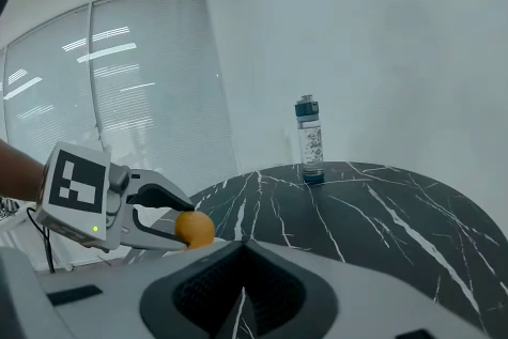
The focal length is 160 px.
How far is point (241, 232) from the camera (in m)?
0.32
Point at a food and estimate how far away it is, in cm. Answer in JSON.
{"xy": [194, 228], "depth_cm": 22.6}
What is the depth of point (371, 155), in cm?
57.6
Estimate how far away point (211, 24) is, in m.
1.22
